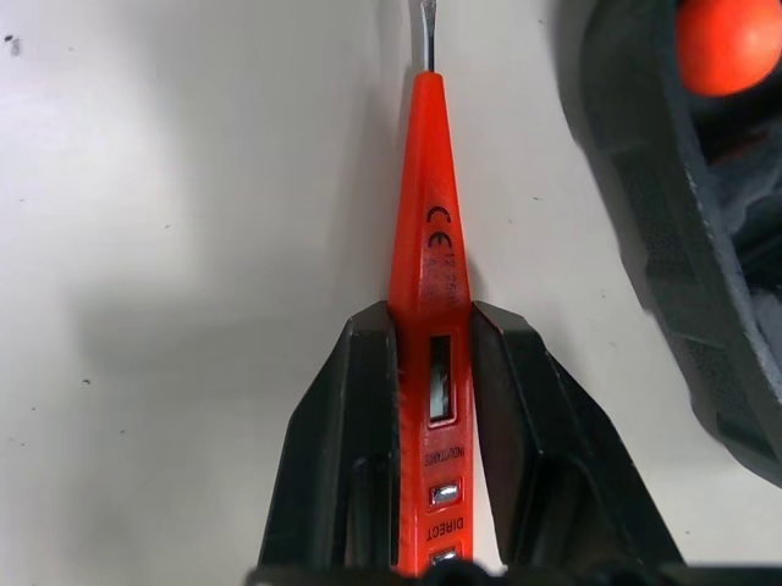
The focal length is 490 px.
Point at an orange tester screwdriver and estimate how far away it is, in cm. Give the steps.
Pixel: (430, 304)
Edges: (389, 288), (468, 286)
Apparent span = √((468 − 389)² + (288 − 286)²) = 79 px
True span ≈ 1.6 cm
Distance from the camera = focal length × true span ÷ apparent span = 490 × 1.6 ÷ 79 = 9.9 cm
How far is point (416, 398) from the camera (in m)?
0.095
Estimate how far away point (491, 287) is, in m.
0.116
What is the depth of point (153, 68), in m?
0.092
